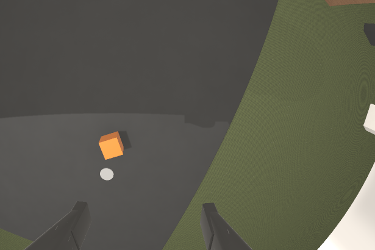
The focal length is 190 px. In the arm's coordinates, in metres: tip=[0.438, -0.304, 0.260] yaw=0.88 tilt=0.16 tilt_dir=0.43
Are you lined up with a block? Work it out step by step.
Block: at (111, 145)
Spot straight below the gripper: (135, 120)
Error right in the picture: about -0.039 m
Error up in the picture: about -0.028 m
Picture right, in the arm's axes = (cos(yaw), sin(yaw)) = (cos(0.88), sin(0.88)) = (0.637, 0.771)
Picture up, in the arm's axes = (-sin(yaw), cos(yaw)) = (-0.771, 0.637)
Move = error right * picture right + error up * picture up = -0.039 * (0.637, 0.771) + (-0.028) * (-0.771, 0.637) = (-0.003, -0.048) m
Goal = tip + move = (0.438, -0.304) + (-0.003, -0.048) = (0.435, -0.352) m
Distance to move = sqrt((-0.003)^2 + (-0.048)^2) = 0.048 m
Lined up (within 0.02 m)? 0.048 >= 0.02, so no
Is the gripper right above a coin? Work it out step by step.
Coin: at (107, 174)
Spot straight below the gripper: (135, 120)
Error right in the picture: about -0.057 m
Error up in the picture: about -0.095 m
Picture right, in the arm's axes = (cos(yaw), sin(yaw)) = (cos(0.88), sin(0.88)) = (0.637, 0.771)
Picture up, in the arm's axes = (-sin(yaw), cos(yaw)) = (-0.771, 0.637)
Move = error right * picture right + error up * picture up = -0.057 * (0.637, 0.771) + (-0.095) * (-0.771, 0.637) = (0.037, -0.104) m
Goal = tip + move = (0.438, -0.304) + (0.037, -0.104) = (0.475, -0.408) m
Distance to move = sqrt(0.037^2 + (-0.104)^2) = 0.110 m
Lined up (within 0.02 m)? 0.110 >= 0.02, so no
